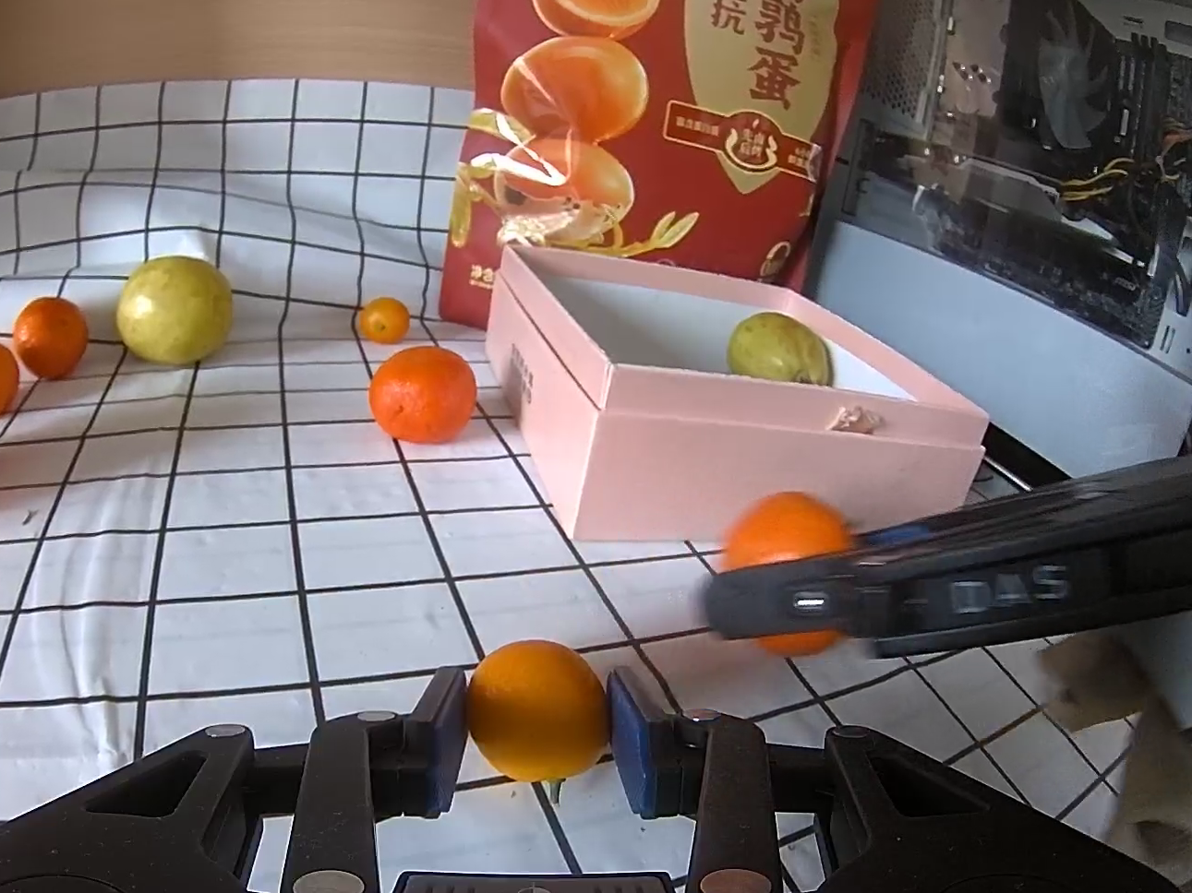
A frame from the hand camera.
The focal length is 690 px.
Query: The shiny red foil snack bag at x=668, y=96 is the destination. Which way should the tiny kumquat be pushed: left or right?
Result: Right.
Query: State which way the checked cloth at x=160, y=576 must move sideways for it to be horizontally centred in the photo.
Result: Right.
Query: relative to the small smooth orange at x=537, y=709, is the checked cloth at x=160, y=576 left or right in the picture?
Result: Left.
Query: in terms of distance from the camera, is the tiny kumquat farther or closer than the checked cloth at x=160, y=576?
Result: Farther.
Query: If the gripper fingers can only open to 5 centimetres, is the small smooth orange at x=537, y=709 too wide to fit between them? Reply YES or NO.
Result: NO.
